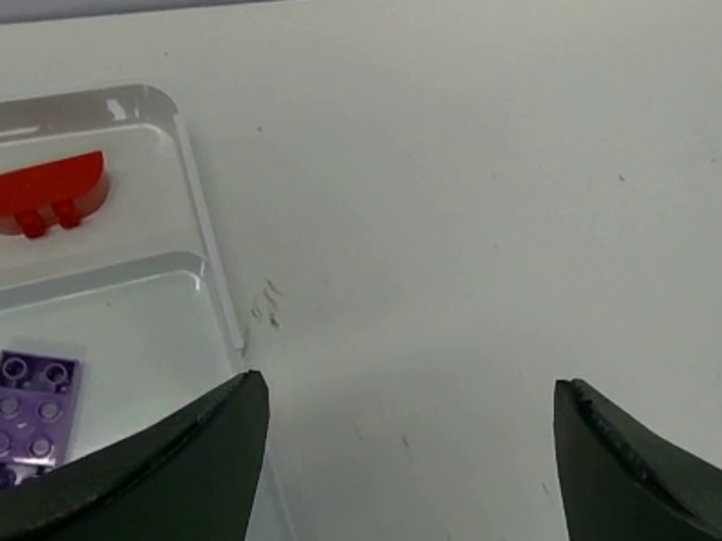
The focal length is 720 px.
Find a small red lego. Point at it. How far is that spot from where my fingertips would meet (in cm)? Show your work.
Where the fingertips would meet: pixel (407, 389), depth ≈ 14.9 cm
Small red lego: pixel (63, 190), depth ≈ 32.4 cm
Ahead = object depth − fingertip depth = 32.4 − 14.9 = 17.5 cm
Right of the fingertips ≈ -16.4 cm
Down from the fingertips ≈ -6.9 cm
Distance = √(ahead² + right² + down²) = √(17.5² + (-16.4)² + (-6.9)²) = 25.0 cm
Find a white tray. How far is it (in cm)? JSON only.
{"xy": [119, 291], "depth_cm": 34.9}
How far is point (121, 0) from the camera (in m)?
0.38
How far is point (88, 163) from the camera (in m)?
0.33
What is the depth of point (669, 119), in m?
0.49
